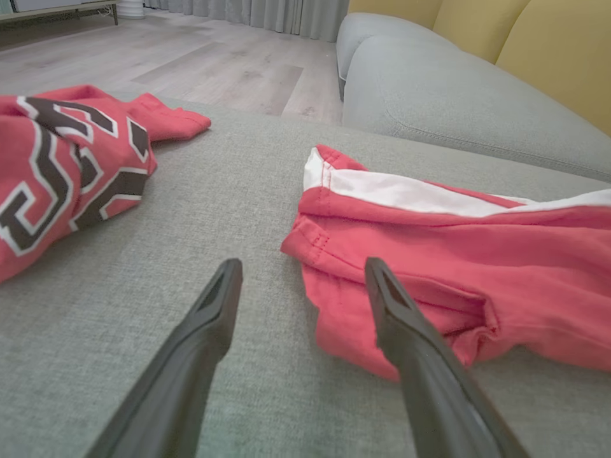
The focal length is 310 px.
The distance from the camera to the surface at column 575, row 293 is 6 inches.
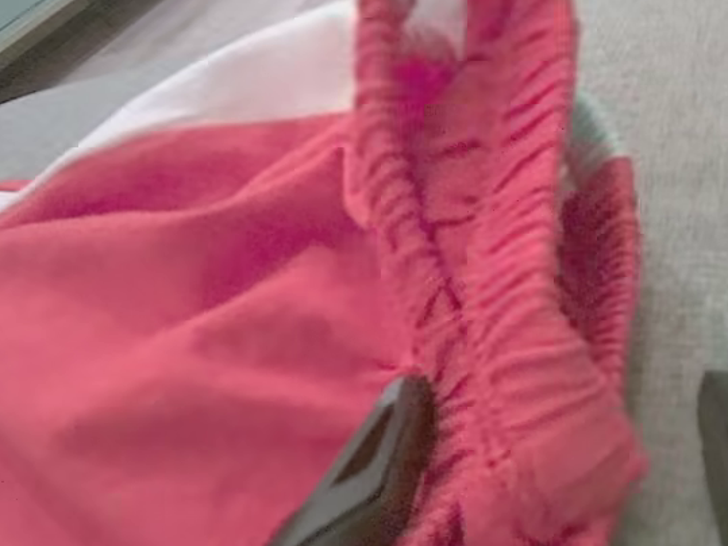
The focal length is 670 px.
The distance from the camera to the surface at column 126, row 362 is 5 inches.
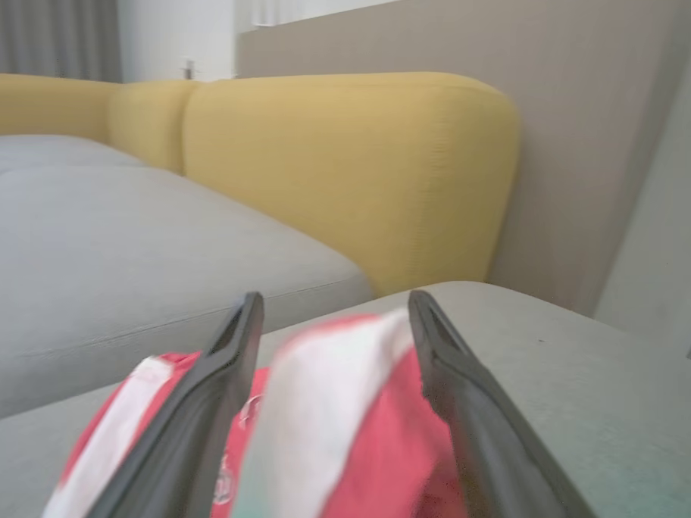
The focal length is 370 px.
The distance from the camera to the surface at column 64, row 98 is 80 inches.
